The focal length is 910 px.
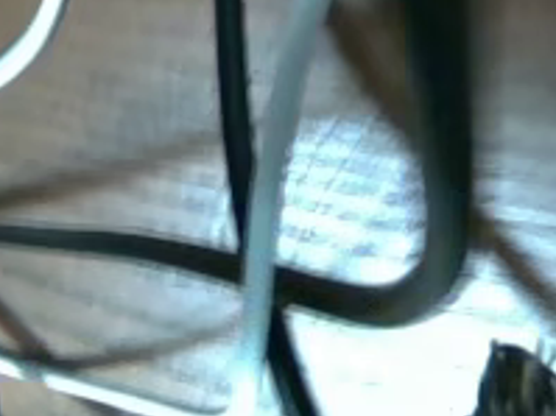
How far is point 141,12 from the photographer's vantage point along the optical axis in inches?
5.71

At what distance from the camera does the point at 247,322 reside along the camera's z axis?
0.156m

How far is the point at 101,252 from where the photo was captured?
0.162m

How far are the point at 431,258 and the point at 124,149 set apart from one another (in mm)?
54

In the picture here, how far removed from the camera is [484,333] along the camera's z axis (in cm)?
14.1

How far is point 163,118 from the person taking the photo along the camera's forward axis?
15.0cm

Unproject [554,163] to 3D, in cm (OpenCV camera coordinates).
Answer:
(3.9, -0.7, 13.0)

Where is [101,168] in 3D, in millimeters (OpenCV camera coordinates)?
(-31, -7, 157)

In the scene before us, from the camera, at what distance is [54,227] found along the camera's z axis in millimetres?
165

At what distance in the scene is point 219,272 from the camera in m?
0.155

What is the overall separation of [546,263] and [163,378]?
0.232 feet

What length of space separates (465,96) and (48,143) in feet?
0.241

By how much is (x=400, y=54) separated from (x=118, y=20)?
0.047 m

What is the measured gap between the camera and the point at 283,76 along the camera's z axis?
0.140m

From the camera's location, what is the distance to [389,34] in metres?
0.132

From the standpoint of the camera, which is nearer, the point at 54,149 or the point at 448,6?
the point at 448,6

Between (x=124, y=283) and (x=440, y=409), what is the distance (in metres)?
0.058

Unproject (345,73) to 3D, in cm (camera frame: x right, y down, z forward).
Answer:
(1.0, -2.0, 13.6)

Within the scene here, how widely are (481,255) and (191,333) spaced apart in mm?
53
